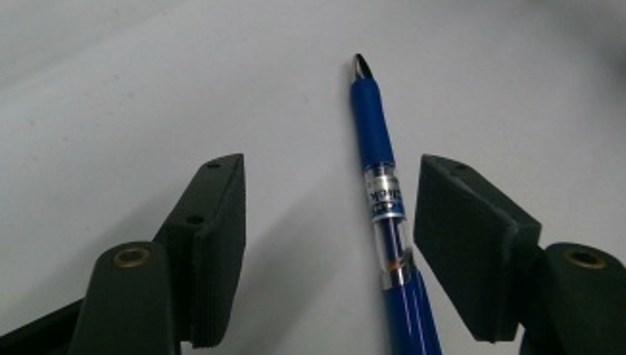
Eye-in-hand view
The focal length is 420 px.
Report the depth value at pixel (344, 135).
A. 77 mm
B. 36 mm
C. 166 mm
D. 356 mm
C.
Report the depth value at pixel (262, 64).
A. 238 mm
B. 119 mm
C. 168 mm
C.
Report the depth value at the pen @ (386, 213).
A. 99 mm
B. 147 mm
B.
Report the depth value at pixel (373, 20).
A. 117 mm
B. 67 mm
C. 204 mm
C.
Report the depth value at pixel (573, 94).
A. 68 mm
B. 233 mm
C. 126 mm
B.
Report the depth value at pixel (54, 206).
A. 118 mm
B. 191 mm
A.
